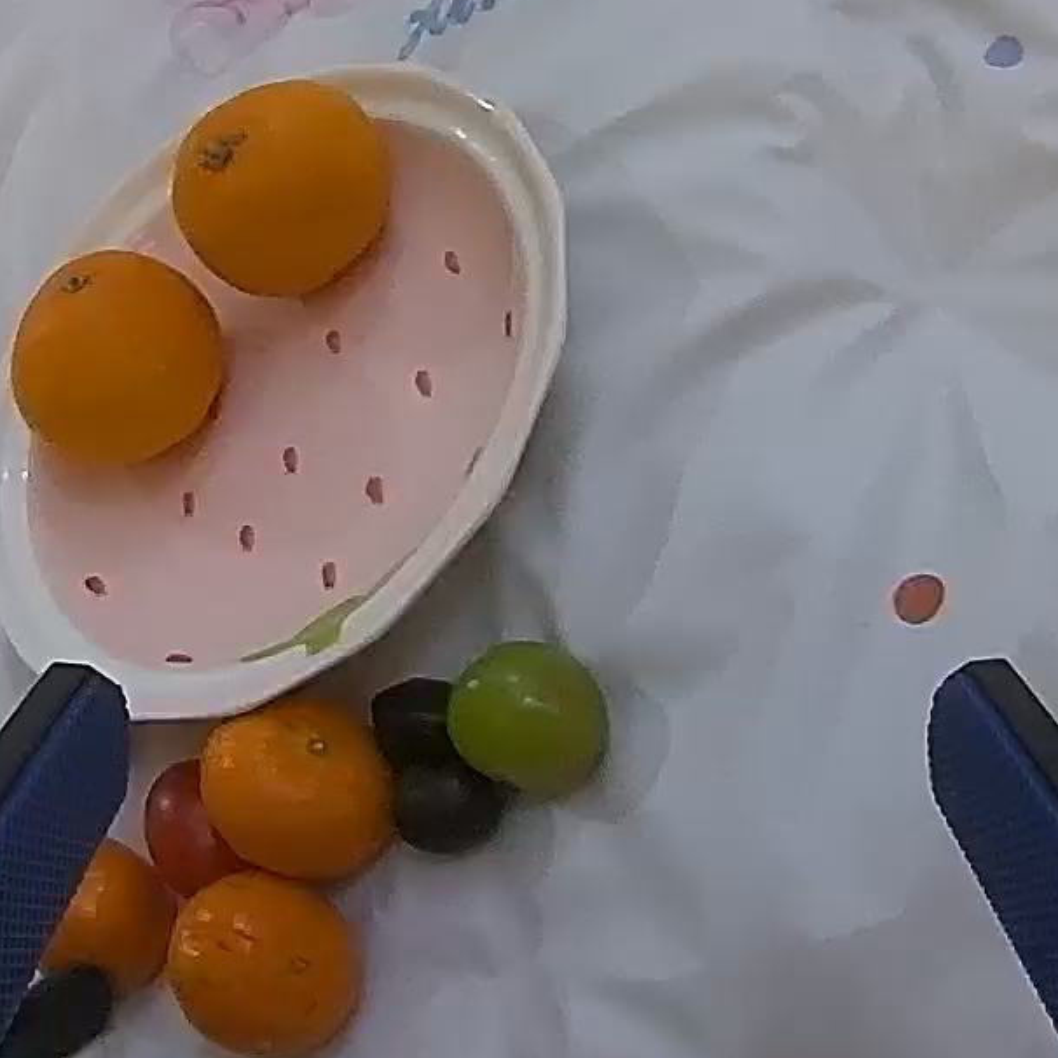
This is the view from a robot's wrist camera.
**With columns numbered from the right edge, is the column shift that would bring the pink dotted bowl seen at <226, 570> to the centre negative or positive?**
negative

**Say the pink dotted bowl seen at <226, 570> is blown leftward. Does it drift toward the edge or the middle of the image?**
the edge

